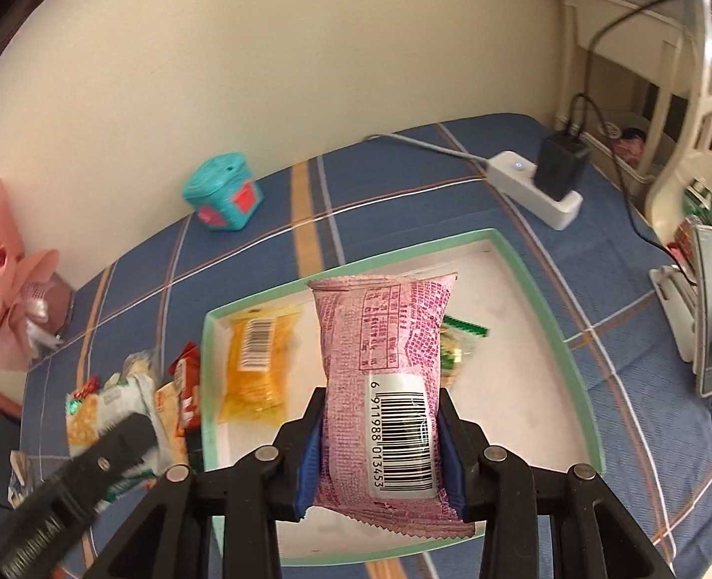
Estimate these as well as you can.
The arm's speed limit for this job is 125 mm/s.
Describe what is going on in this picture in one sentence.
A black gripper holds up a wrapped packet with a barcode above a shallow tray on a cloth-covered table.

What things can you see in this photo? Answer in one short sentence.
There are several wrapped packets, a shallow tray, a small teal container, a white power strip with a black plug, and a striped cloth.

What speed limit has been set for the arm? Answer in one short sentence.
The arm's speed limit is 125 mm/s.

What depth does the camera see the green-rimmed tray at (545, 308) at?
207 mm

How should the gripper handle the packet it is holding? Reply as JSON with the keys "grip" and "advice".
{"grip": "gentle", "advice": "Hold it lightly by the sides so the wrapper does not tear and the contents are not crushed, then lower it slowly before letting go."}

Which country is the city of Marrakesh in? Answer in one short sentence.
Marrakesh is in Morocco.

